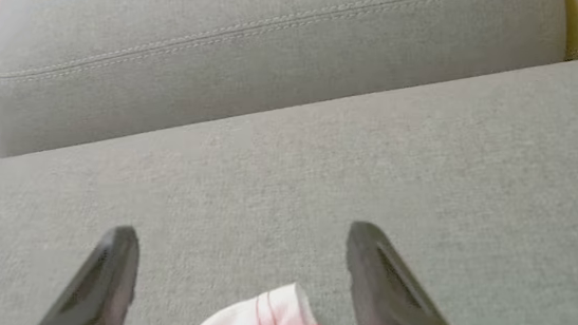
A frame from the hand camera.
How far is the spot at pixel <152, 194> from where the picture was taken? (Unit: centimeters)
I'd say 28.1 centimeters.
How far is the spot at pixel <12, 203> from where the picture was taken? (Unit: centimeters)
I'd say 30.0 centimeters.
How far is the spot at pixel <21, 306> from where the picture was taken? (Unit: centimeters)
I'd say 23.7 centimeters.
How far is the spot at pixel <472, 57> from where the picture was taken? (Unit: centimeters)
I'd say 45.6 centimeters.
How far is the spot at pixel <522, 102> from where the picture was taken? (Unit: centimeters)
I'd say 29.1 centimeters.
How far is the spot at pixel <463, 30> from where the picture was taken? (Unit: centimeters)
I'd say 44.6 centimeters.
